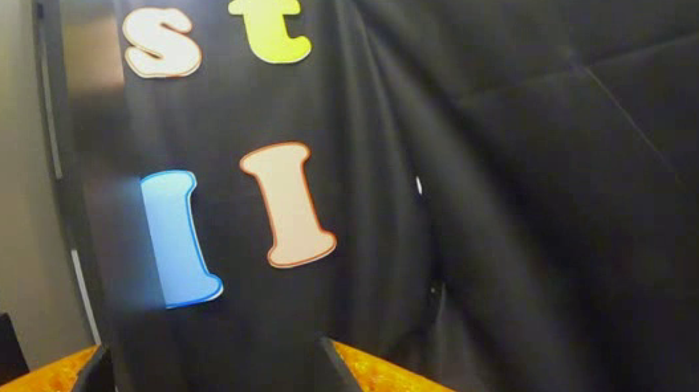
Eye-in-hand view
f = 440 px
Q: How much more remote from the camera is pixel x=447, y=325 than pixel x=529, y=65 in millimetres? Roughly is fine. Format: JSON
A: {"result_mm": 328}
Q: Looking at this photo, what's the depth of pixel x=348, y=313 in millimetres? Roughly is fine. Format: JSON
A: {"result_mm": 1009}
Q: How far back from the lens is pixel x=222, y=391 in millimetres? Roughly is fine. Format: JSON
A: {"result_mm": 820}
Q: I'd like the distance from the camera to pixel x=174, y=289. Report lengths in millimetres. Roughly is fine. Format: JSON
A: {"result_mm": 720}
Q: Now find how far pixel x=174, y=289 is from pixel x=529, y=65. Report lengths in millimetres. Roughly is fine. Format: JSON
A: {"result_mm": 793}
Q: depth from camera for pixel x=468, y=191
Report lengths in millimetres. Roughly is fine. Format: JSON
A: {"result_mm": 910}
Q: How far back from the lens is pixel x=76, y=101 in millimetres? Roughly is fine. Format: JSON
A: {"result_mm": 281}
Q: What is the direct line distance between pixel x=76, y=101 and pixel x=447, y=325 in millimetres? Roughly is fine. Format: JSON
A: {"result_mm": 980}
